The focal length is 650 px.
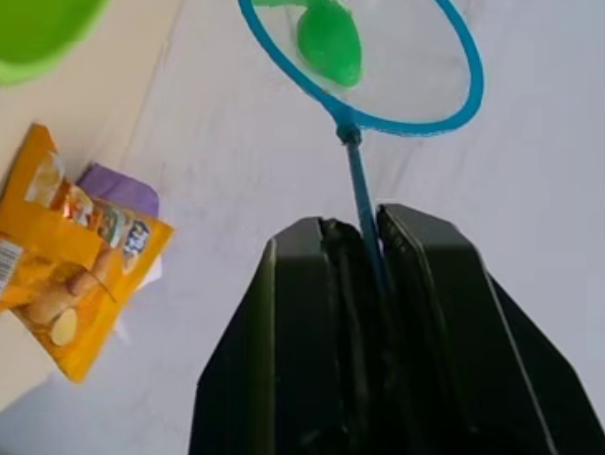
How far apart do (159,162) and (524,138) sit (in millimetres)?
361

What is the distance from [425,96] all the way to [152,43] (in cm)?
47.1

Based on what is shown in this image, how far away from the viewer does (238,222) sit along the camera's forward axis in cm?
67.6

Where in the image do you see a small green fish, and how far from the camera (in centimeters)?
[324,32], 17.1 centimeters

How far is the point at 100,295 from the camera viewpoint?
17.80 inches

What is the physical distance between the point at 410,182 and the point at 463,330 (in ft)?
1.861

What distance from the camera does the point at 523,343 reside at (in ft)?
0.221

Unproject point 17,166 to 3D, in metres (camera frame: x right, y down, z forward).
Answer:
(-0.184, -0.040, 0.407)

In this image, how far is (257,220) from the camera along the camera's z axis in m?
0.673

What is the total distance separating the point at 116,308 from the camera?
0.490 meters

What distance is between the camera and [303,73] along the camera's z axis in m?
0.174

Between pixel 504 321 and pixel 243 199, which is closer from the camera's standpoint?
pixel 504 321

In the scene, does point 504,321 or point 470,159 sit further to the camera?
point 470,159

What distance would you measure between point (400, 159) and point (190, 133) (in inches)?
8.45

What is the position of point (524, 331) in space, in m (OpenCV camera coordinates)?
(0.023, 0.011, 0.069)

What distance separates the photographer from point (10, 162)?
0.431 metres

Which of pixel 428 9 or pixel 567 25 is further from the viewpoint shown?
pixel 567 25

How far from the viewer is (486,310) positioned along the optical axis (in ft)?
0.226
